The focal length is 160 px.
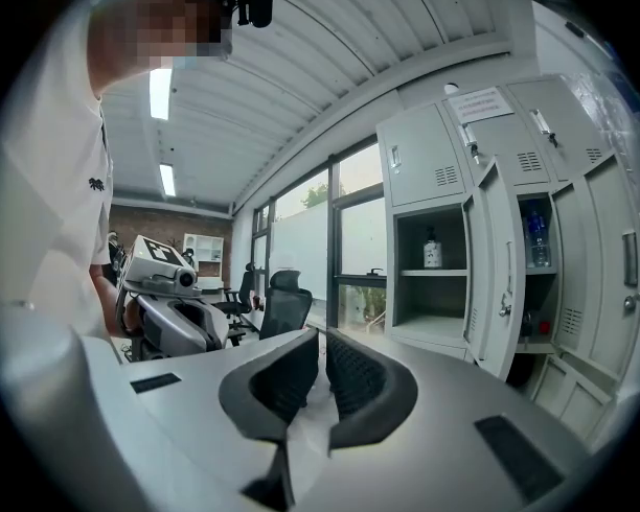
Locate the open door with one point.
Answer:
(501,282)

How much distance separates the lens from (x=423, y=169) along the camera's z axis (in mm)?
471

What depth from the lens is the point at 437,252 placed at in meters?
0.520

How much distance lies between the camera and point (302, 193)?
248.6 cm

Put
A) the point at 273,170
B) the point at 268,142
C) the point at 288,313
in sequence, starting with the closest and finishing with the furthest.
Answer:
the point at 288,313, the point at 268,142, the point at 273,170

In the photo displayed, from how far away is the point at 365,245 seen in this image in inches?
60.18

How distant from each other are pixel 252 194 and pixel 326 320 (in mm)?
3054

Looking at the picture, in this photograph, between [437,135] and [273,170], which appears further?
[273,170]

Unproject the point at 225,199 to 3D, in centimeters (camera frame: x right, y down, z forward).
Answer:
(-251.5, -150.5, 371.1)

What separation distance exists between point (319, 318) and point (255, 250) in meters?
2.429

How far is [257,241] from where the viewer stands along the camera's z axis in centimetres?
357.4

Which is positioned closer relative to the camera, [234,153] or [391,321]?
[391,321]

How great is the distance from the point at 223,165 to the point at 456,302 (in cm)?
347.0

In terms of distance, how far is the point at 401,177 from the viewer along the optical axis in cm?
53.5

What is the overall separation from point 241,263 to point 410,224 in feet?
12.220

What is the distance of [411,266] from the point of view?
2.083ft

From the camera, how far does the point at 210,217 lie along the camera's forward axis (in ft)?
12.449

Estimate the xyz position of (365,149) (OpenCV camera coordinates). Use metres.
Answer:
(0.530, -1.250, 1.609)
